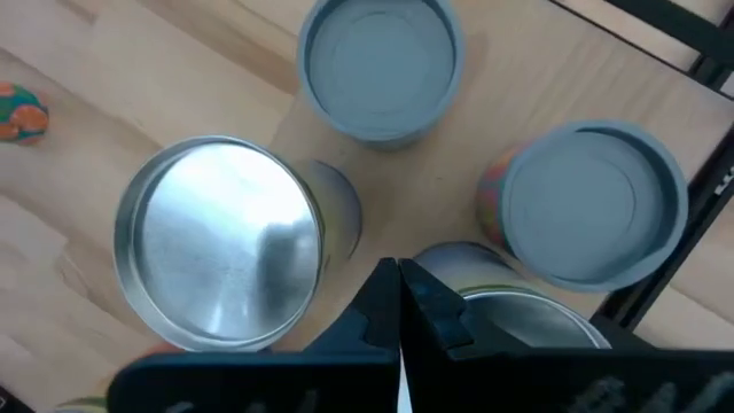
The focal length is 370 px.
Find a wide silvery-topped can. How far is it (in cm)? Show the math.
Position in the image: (237, 223)
Endpoints: (117, 217), (319, 274)
Size in the image = √((319 - 117)² + (274 - 217)²) = 210 px
Actual size ≈ 6.5 cm
Depth = focal length · actual size / size in the image = 370 · 6.5 / 210 = 11.5 cm
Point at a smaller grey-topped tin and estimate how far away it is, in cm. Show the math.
Position in the image: (381, 46)
Endpoints: (299, 75), (460, 75)
Size in the image = 460 - 299 = 161 px
Actual size ≈ 6.2 cm
Depth = focal length · actual size / size in the image = 370 · 6.2 / 161 = 14.2 cm
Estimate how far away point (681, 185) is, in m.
0.130
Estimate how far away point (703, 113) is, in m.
0.184
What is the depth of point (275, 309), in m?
0.112
